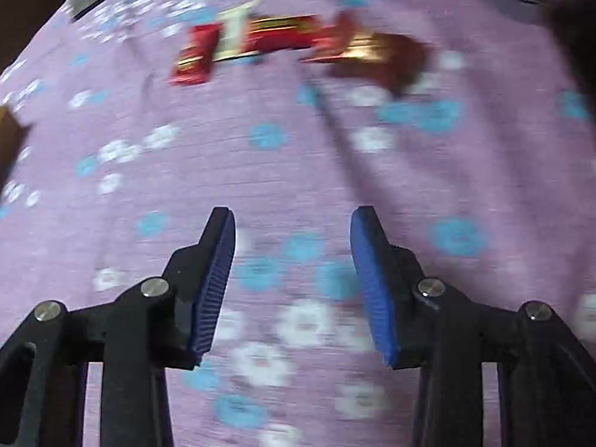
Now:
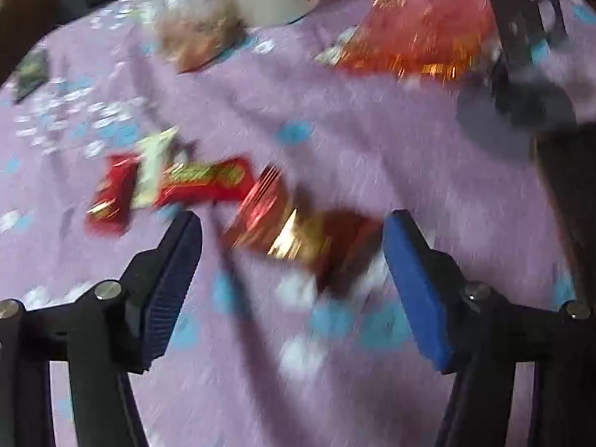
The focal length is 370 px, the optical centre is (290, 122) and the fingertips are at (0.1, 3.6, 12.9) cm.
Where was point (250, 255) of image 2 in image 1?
[326, 78]
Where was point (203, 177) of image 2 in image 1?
[285, 26]
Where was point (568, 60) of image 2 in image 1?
out of view
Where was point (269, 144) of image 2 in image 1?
[336, 6]
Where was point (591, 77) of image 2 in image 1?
out of view
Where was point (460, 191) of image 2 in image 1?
[486, 35]
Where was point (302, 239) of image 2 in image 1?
[373, 50]
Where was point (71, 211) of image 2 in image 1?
[152, 75]
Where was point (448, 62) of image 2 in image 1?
out of view
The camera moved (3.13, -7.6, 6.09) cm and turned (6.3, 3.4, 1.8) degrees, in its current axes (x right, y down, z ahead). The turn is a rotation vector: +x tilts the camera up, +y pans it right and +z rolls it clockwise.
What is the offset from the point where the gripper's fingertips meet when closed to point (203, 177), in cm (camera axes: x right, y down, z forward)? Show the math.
Same point in image 1: (285, 26)
Lens distortion: small
Without the rotation = (285, 26) rotated by (-6.3, -3.4, -1.8) degrees = (261, 69)
Parallax in y = 69 - 177 = -108 px
Pixels from centre = 69 - 122 = -53 px
Depth = (focal length * move down - pixels from centre * move ahead) / parallax = (370 * (-7.6) - (-53) * 6.09) / (-108) = (-2812 - (-322.77)) / (-108) = -2489.23 / (-108) = 23.0 cm
Right of the camera ≈ -5.6 cm
Down from the camera ≈ 3.6 cm
Offset = (right, down, depth) - fingertips = (-5.6, 3.6, 23.0) - (0.1, 3.6, 12.9) = (-5.7, 0.0, 10.1) cm
Between the fingers? no
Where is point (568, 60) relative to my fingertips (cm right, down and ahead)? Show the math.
Same point in image 1: out of view, so can't triangulate
Depth by eye ≈ 20.2 cm
Right of the camera ≈ 19.5 cm
Down from the camera ≈ -4.3 cm
Offset = (right, down, depth) - fingertips = (19.5, -4.3, 20.2) - (0.1, 3.6, 12.9) = (19.4, -7.9, 7.3) cm
Between the fingers? no
